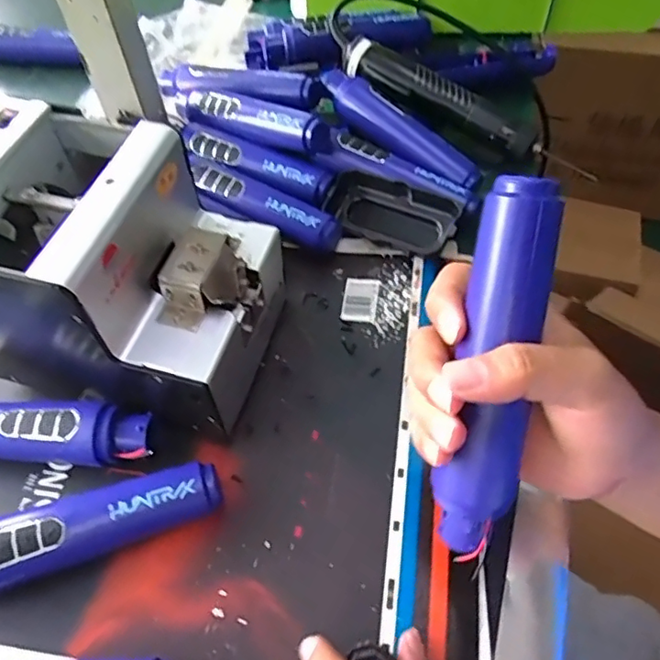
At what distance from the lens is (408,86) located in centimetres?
52.0

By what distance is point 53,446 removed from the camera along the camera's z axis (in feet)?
1.112

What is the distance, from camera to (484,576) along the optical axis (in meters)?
0.311

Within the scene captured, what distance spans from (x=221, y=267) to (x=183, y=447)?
122mm

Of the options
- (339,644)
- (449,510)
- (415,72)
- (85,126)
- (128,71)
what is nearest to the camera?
(449,510)

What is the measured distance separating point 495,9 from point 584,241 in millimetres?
777

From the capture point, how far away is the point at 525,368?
22.1 centimetres

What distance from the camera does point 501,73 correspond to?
56.6 cm

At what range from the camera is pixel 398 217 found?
1.544 ft

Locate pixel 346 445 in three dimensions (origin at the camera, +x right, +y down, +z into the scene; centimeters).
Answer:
(1.1, 7.6, 36.7)

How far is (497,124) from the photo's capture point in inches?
19.97

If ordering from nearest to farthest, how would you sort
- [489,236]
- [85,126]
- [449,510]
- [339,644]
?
[489,236]
[449,510]
[339,644]
[85,126]

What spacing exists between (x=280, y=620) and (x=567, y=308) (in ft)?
2.591

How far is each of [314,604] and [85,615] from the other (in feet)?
0.425

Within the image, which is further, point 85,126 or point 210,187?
point 210,187

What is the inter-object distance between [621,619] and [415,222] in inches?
13.46

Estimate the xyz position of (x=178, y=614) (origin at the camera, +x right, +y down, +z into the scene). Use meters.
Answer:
(-0.085, 0.159, 0.311)

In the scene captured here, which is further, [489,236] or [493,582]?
[493,582]

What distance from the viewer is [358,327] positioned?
1.367 feet

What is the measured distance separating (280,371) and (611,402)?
8.94 inches

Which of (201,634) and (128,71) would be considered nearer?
(201,634)

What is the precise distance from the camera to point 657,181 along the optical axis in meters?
1.329

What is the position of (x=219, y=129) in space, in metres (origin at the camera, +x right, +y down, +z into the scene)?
(-0.100, -0.180, 0.503)
